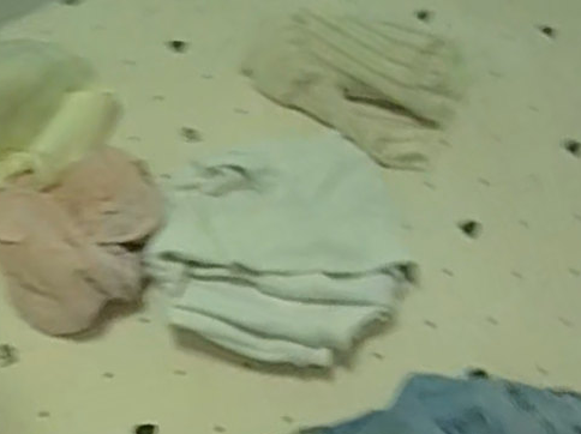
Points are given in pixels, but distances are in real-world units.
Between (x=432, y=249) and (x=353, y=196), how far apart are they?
109mm

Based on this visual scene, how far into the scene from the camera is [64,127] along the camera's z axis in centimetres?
94.4

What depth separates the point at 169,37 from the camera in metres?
1.076

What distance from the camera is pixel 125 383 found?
0.850 m

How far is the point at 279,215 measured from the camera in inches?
34.07

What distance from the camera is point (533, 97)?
101.8 centimetres

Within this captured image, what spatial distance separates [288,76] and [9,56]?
31.9 centimetres

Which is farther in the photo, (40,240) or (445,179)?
(445,179)

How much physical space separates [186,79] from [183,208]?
0.218 m

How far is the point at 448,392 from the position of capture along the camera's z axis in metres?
0.796

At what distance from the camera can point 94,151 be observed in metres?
0.954

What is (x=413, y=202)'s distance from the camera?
3.117ft

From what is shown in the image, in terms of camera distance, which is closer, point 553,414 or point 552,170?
point 553,414

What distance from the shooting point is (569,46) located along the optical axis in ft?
3.517

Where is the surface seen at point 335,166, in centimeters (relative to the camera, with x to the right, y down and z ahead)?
(5.2, -5.9, 94.6)

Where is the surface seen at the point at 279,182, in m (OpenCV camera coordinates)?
(-0.012, -0.037, 0.888)

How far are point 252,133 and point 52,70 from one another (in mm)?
243

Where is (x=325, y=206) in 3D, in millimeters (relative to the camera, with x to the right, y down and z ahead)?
(39, -11, 894)

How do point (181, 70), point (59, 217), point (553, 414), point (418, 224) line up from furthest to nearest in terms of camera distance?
1. point (181, 70)
2. point (418, 224)
3. point (59, 217)
4. point (553, 414)

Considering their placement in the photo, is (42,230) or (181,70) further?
(181,70)

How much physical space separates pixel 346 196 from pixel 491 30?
1.127 ft

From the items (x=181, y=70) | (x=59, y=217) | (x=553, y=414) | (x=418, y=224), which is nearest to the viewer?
(x=553, y=414)

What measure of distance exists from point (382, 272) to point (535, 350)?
188mm
